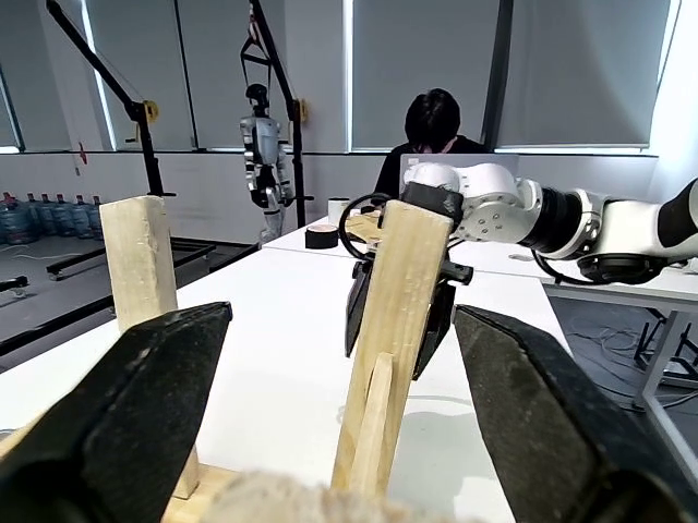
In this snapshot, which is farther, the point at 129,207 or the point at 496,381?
the point at 129,207

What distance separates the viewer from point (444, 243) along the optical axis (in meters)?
0.168

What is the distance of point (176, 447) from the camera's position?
0.069m

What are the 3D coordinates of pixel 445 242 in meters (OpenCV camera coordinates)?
(0.049, -0.021, 0.168)

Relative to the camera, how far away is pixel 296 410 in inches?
13.68

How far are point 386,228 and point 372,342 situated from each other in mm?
65

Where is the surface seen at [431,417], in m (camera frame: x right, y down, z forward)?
(0.085, 0.140, 0.346)

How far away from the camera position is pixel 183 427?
7.2cm

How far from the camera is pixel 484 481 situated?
0.286 meters

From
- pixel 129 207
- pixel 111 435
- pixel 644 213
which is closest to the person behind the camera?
pixel 111 435

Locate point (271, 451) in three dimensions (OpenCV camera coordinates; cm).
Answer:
(-7.1, 15.1, 29.8)

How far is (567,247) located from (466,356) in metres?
0.287

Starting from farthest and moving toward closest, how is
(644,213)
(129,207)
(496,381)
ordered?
(644,213) > (129,207) > (496,381)

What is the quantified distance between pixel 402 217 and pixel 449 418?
260mm

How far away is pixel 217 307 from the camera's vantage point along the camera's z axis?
0.092 m

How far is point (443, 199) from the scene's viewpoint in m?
0.230

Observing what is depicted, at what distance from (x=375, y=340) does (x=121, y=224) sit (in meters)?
0.161

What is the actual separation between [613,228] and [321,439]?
331mm

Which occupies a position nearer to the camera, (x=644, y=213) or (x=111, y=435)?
(x=111, y=435)

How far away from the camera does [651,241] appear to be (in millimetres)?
278

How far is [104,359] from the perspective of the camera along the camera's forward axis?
0.061 m

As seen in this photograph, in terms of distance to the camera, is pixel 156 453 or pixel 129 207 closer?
pixel 156 453

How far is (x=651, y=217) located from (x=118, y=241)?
1.327 ft
